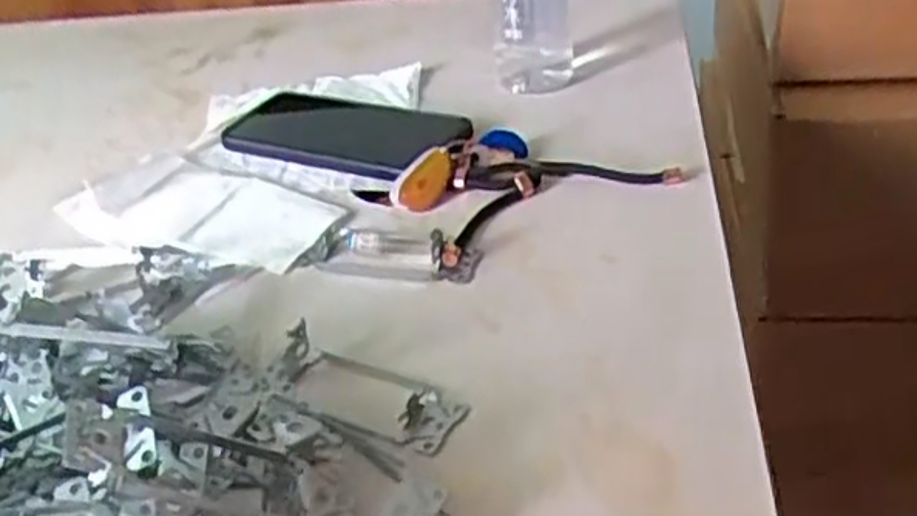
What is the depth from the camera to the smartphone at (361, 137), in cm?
66.2
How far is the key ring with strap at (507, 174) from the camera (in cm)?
58.6
